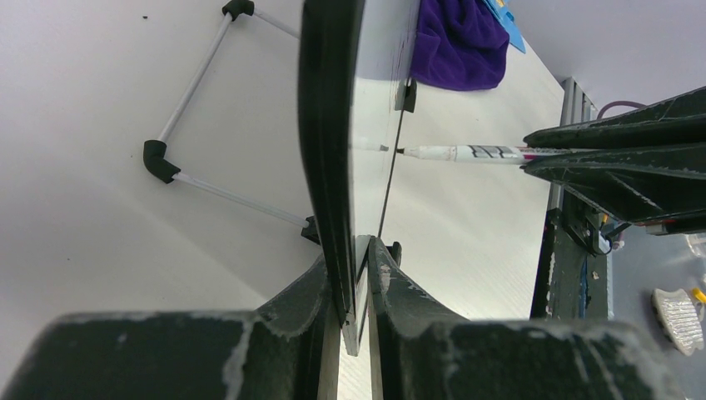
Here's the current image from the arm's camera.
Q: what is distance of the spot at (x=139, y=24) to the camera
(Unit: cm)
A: 22.4 cm or so.
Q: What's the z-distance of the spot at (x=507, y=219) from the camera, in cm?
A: Looks like 39.0 cm.
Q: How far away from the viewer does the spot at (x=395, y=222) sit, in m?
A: Maybe 0.293 m.
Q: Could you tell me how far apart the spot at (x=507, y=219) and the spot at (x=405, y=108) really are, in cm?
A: Best guess: 16.4 cm.
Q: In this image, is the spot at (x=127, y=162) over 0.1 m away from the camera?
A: yes
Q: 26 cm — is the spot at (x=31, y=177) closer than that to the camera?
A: yes
